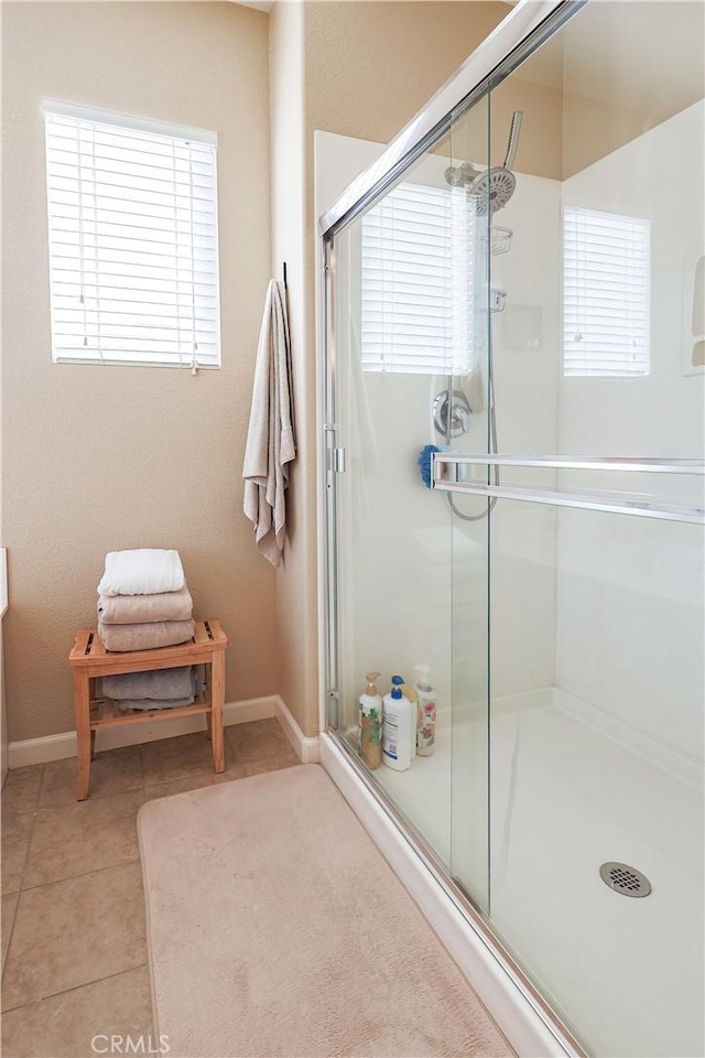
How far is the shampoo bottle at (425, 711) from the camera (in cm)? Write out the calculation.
Opposite edges: (425, 665), (427, 757)
Actual span ≈ 26.4 cm
Span in pixels = √((427 - 425)² + (757 - 665)²) = 92 px
Focal length ≈ 620 px
Distance from the camera = focal length · actual span / span in pixels = 620 · 26.4 / 92 = 177.9 cm
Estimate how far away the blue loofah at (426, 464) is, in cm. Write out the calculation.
Opposite edges: (433, 444), (426, 487)
Actual span ≈ 11.6 cm
Span in pixels = √((433 - 426)² + (487 - 444)²) = 44 px
Distance from the camera = focal length · actual span / span in pixels = 620 · 11.6 / 44 = 163.5 cm
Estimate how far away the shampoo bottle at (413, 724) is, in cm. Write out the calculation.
Opposite edges: (405, 684), (414, 758)
Actual span ≈ 22.7 cm
Span in pixels = √((414 - 405)² + (758 - 684)²) = 75 px
Distance from the camera = focal length · actual span / span in pixels = 620 · 22.7 / 75 = 187.7 cm
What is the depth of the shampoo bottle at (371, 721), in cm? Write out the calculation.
Opposite edges: (371, 672), (371, 770)
Actual span ≈ 30.5 cm
Span in pixels = 770 - 672 = 98 px
Distance from the camera = focal length · actual span / span in pixels = 620 · 30.5 / 98 = 193.0 cm
